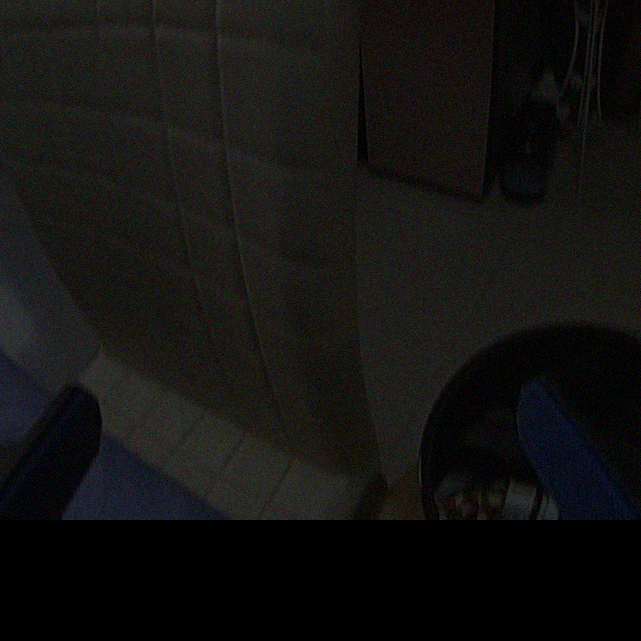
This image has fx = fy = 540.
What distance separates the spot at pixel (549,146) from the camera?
approximately 57.1 inches
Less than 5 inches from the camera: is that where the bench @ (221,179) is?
no
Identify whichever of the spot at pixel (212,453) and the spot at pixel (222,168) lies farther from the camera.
the spot at pixel (212,453)
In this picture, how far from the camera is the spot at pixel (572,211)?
approximately 58.2 inches
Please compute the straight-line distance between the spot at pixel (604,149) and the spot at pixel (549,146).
approximately 17.1 inches
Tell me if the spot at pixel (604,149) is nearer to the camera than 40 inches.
no
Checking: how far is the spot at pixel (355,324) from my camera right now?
approximately 14.8 inches
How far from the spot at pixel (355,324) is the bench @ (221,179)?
approximately 5.4 inches
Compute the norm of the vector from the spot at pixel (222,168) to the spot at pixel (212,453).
approximately 14.8 inches
